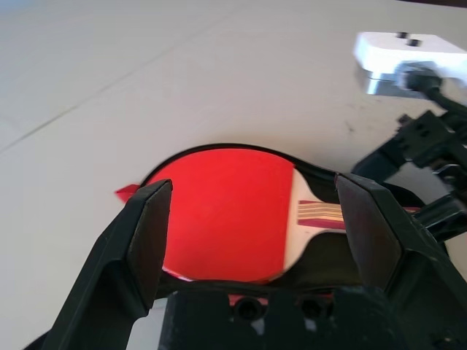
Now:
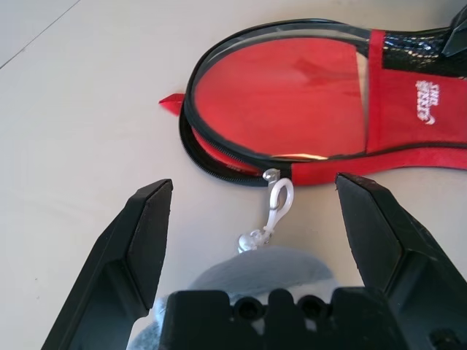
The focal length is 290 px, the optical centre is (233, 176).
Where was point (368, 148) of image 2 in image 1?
hidden
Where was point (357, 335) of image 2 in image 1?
on the gripper
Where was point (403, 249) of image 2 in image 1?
on the gripper
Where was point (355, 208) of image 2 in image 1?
on the gripper
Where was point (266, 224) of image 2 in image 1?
hidden
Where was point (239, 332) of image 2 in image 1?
on the gripper
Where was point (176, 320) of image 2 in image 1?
on the gripper
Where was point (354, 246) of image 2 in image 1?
on the gripper
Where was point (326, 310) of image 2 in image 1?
on the gripper
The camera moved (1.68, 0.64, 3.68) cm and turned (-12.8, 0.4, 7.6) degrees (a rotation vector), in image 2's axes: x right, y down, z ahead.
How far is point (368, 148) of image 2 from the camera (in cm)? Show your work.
Match in image 1: hidden, so can't triangulate
Estimated depth ≈ 21.8 cm
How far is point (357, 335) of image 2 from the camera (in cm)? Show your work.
Match in image 1: it moves with the camera, so can't triangulate
Estimated depth ≈ 5.5 cm
